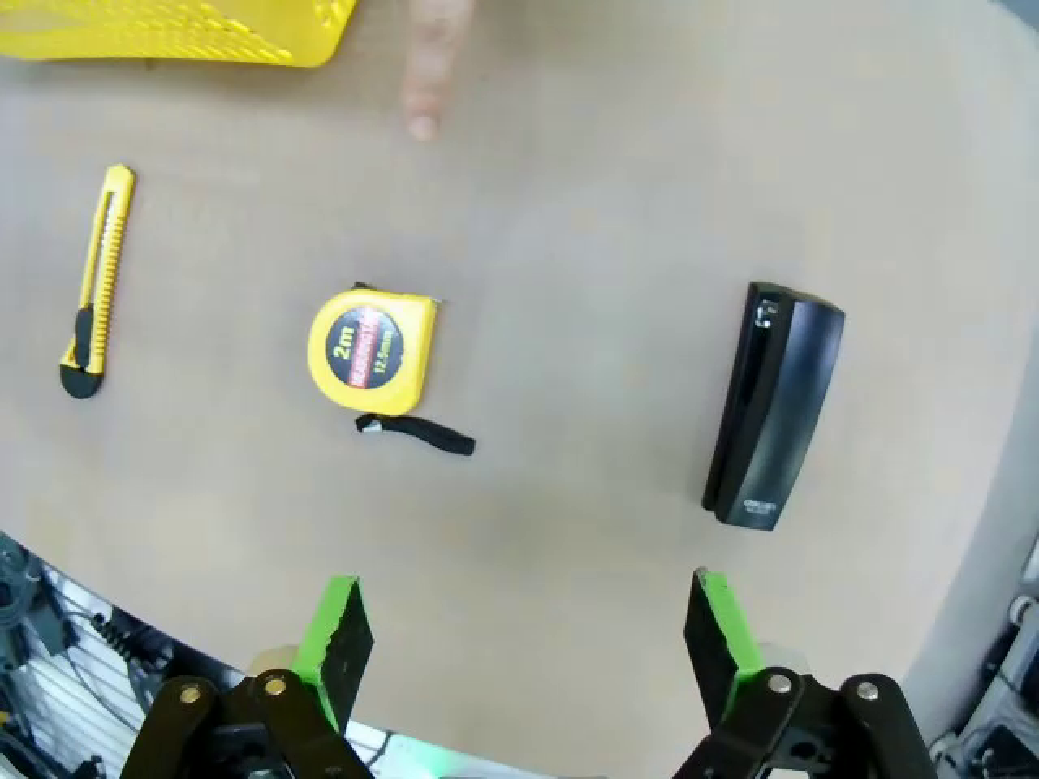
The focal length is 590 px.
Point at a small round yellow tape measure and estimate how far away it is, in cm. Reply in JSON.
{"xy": [369, 333], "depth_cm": 27.2}
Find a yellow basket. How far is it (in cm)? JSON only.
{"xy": [297, 33], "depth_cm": 22.1}
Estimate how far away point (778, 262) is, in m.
0.279
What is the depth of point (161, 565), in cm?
31.5
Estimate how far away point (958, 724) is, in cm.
128.6
